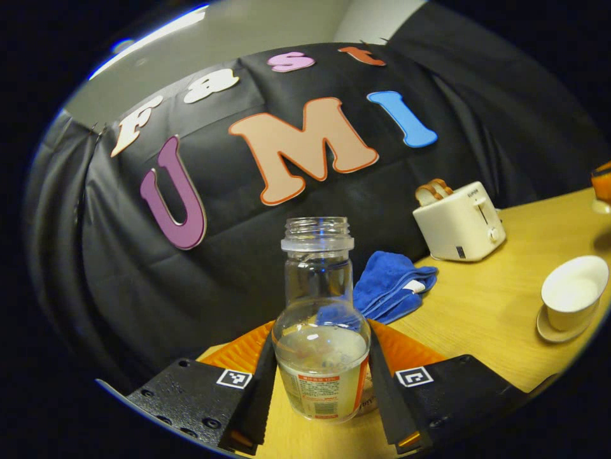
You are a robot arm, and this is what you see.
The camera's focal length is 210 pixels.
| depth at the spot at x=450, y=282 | 12.0in. |
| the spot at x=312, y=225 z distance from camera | 4.1in. |
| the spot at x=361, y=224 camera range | 19.4in. |
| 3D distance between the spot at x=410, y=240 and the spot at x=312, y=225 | 18.4in. |
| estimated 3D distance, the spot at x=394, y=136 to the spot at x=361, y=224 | 12.4in. |
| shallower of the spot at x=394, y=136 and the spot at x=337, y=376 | The spot at x=337, y=376. |
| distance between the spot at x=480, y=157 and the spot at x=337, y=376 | 31.0in. |
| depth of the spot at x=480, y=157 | 18.2in. |
